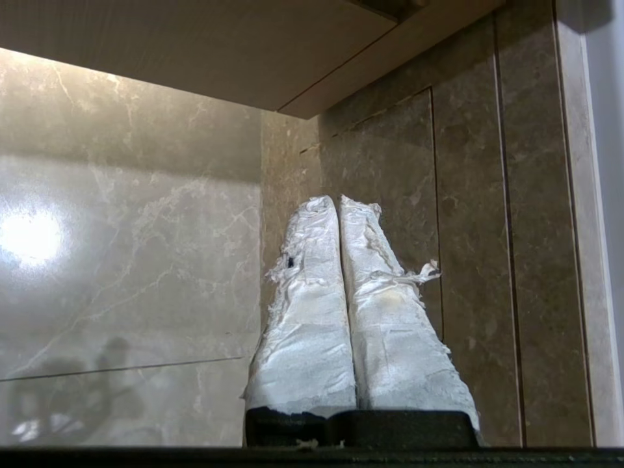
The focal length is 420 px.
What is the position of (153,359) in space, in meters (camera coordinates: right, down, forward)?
(-0.255, 0.201, 0.663)

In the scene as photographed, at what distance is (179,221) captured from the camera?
70.7 centimetres

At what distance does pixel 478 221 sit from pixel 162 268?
0.491 meters

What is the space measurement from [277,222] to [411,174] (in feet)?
0.986

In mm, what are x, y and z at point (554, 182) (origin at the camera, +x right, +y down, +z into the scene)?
(209, -44, 364)

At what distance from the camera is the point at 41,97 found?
61.3 cm

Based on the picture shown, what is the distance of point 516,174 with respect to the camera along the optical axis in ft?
1.288

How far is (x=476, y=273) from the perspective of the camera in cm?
42.3

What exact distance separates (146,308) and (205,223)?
0.172 m

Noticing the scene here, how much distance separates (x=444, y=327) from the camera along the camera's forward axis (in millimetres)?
452

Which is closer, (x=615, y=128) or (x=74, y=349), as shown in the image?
(x=615, y=128)

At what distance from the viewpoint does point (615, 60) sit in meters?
0.371

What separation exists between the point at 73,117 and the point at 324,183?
15.89 inches

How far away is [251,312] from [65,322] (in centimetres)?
29.7

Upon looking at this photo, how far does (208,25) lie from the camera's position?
1.390ft

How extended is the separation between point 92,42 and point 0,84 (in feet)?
0.845

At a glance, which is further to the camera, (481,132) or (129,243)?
(129,243)

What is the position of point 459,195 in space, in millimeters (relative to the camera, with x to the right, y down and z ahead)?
(154, -41, 443)

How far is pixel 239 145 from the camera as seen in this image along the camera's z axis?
78.2 cm

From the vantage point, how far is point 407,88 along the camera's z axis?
513 mm
